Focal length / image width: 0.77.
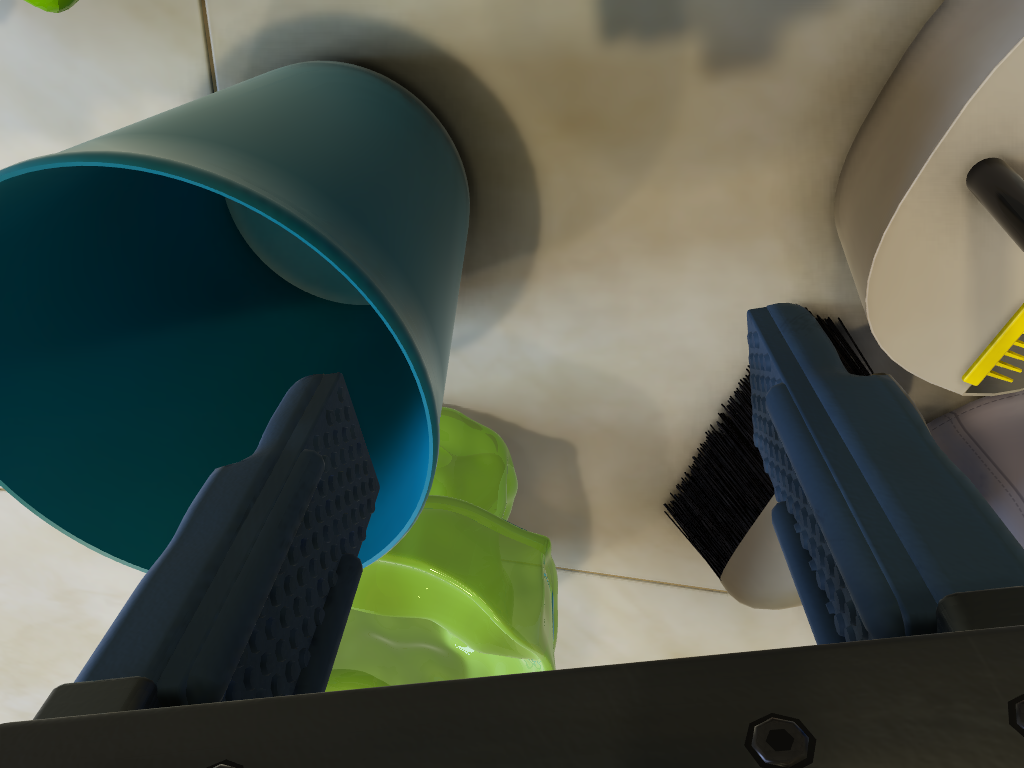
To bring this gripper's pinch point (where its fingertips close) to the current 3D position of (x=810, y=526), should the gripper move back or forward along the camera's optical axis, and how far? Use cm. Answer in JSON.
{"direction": "back", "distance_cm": 4.3}

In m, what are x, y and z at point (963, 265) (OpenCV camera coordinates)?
(0.242, -0.064, 0.427)

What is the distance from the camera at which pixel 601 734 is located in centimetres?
6.0

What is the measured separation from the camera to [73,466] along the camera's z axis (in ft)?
1.448

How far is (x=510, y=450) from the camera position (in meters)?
0.711

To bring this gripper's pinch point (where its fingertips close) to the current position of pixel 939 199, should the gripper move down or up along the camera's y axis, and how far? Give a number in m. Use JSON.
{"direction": "up", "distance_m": 0.099}

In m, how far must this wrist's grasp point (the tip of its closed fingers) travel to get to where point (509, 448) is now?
0.560

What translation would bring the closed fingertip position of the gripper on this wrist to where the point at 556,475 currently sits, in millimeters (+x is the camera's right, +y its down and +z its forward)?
(33, 79, 569)

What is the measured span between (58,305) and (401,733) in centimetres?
45.9

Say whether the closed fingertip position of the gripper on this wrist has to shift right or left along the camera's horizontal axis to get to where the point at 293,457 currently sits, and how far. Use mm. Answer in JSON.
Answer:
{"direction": "left", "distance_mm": 42}

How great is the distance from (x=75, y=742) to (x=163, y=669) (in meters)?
0.021

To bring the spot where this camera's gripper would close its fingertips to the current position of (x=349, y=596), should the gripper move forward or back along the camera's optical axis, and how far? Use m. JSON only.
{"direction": "back", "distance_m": 0.022}

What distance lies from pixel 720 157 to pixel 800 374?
1.503 feet

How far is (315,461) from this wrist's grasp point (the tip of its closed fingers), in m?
0.048

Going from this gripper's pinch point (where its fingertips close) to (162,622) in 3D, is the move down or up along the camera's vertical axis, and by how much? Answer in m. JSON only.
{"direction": "down", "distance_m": 0.025}

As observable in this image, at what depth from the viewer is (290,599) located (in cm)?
11.6

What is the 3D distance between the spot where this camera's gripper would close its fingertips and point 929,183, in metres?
0.341

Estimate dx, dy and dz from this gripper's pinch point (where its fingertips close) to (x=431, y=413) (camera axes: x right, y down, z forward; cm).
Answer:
(-4.3, 0.9, 19.5)

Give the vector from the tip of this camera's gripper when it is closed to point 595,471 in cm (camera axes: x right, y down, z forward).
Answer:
(6.8, 7.5, 56.1)

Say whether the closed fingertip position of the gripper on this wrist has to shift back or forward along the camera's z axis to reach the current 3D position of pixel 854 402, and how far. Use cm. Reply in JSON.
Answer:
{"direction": "back", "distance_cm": 4.6}
